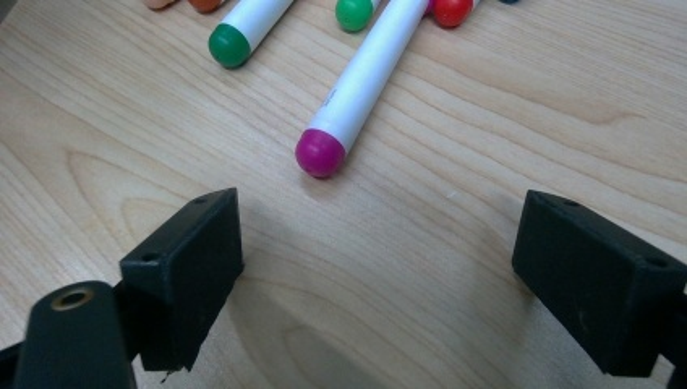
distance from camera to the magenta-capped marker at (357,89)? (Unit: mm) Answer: 117 millimetres.
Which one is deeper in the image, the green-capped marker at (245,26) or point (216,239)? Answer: The green-capped marker at (245,26).
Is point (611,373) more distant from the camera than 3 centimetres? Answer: Yes.
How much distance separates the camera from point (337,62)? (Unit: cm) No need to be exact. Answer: 14 centimetres.
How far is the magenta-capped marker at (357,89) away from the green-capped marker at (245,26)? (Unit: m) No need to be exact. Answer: 0.05 metres.
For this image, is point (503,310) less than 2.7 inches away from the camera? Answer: No.
